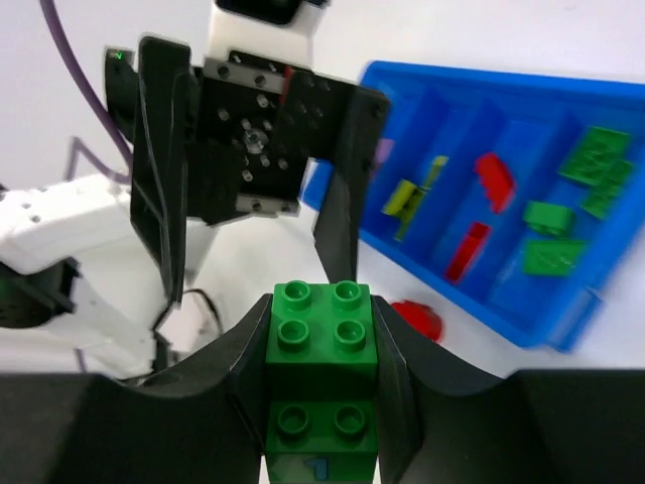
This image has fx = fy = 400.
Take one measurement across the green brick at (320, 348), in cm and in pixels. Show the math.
Real size ≈ 3.6 cm
Endpoints: (320, 284), (320, 398)
Apparent size = 398 - 284 = 114 px
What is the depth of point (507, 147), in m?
0.413
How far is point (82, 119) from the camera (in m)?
0.740
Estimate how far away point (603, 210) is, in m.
0.314
